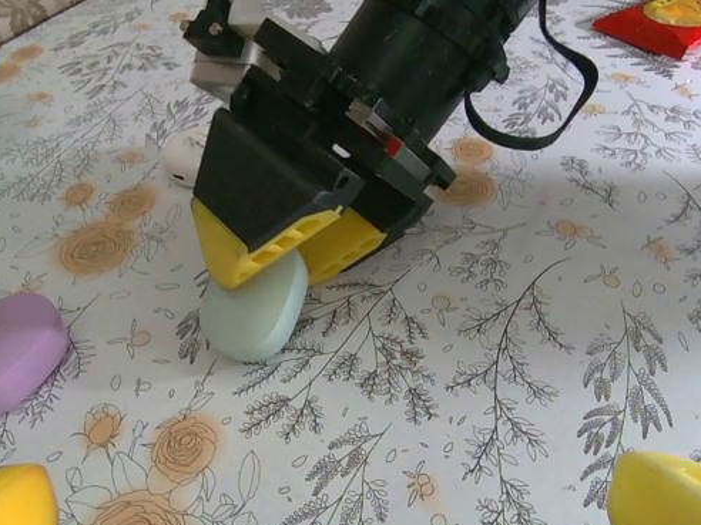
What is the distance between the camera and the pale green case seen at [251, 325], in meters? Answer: 0.24
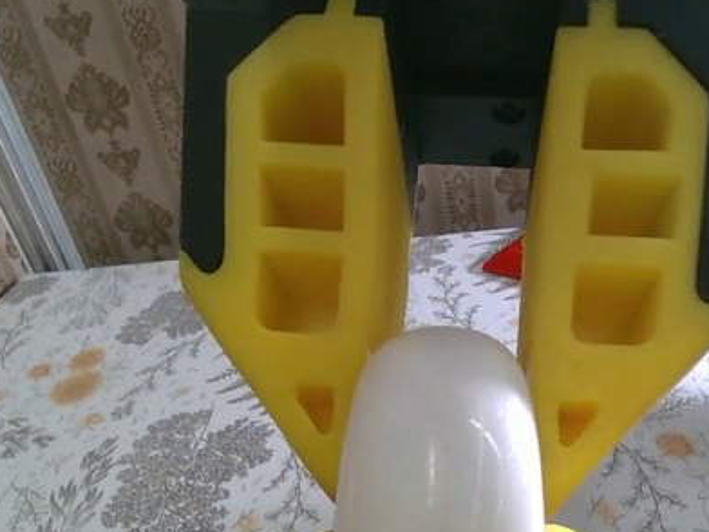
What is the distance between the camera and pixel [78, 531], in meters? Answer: 0.43
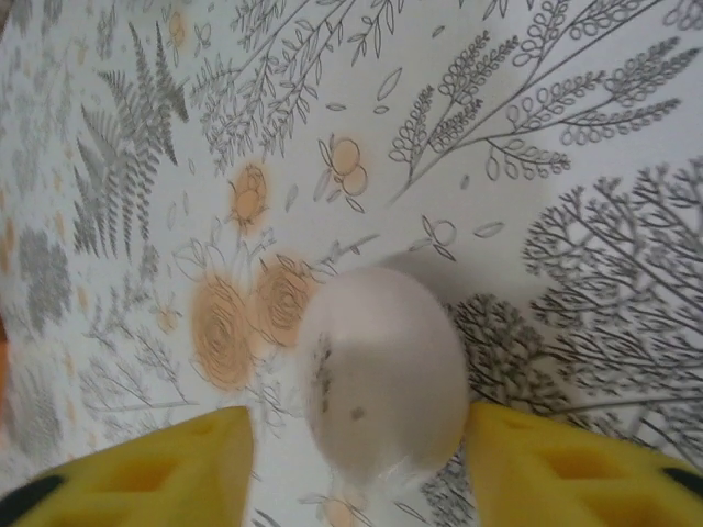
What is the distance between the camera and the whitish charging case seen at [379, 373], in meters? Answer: 0.08
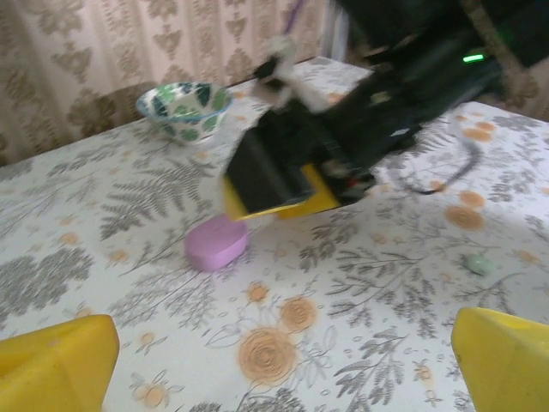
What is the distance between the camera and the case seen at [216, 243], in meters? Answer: 0.29
